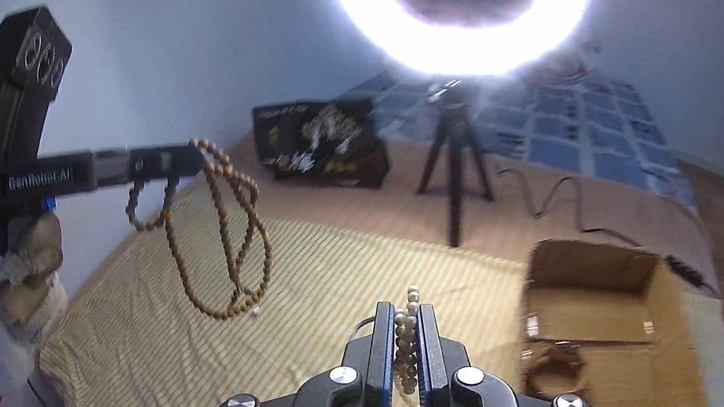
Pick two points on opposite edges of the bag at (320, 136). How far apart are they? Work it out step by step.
True size ≈ 12.9 cm
Endpoints: (319, 101), (322, 180)
Size in pixels = √((322 - 319)² + (180 - 101)²) = 79 px
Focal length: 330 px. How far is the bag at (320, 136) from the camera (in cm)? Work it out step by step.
Distance from the camera = focal length · true size / size in pixels = 330 · 12.9 / 79 = 53.9 cm
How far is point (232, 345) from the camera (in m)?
0.320
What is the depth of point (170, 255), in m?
0.438
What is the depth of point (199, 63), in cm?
54.6
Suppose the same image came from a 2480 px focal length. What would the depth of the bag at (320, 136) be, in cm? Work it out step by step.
Distance from the camera = focal length · true size / size in pixels = 2480 · 12.9 / 79 = 405.0 cm
